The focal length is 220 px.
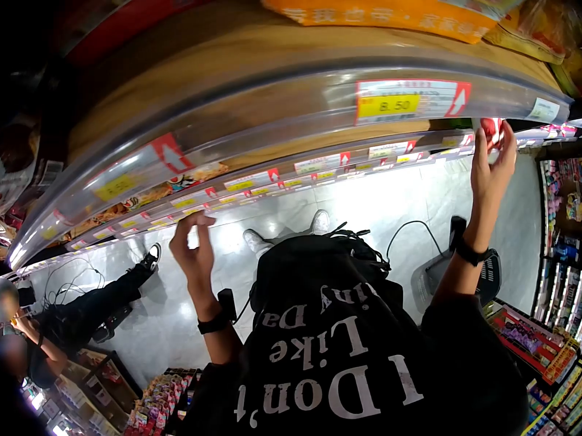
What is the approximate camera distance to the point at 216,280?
1.587 m

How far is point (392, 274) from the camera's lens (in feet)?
4.825

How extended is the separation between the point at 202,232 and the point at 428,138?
17.04 inches

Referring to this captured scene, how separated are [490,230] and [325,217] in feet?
3.875

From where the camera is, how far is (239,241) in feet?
4.983

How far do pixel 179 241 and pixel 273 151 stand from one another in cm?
20.8

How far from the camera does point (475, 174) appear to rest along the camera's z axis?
0.824 feet

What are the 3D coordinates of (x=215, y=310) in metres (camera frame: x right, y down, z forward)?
(-0.149, 0.175, 0.387)

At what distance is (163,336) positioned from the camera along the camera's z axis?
5.409ft

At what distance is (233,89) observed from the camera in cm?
10.1

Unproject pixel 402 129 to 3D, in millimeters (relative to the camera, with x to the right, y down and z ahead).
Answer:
(196, -161, 341)

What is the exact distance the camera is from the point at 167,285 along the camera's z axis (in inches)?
59.87

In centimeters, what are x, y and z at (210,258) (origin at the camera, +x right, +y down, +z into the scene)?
(-13.8, 6.7, 35.8)

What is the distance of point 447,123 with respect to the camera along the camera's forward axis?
1.057 feet

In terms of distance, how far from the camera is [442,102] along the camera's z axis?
0.381 feet

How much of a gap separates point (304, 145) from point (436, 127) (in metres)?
0.257

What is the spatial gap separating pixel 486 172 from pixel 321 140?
0.893 ft

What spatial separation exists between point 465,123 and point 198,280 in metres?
0.556
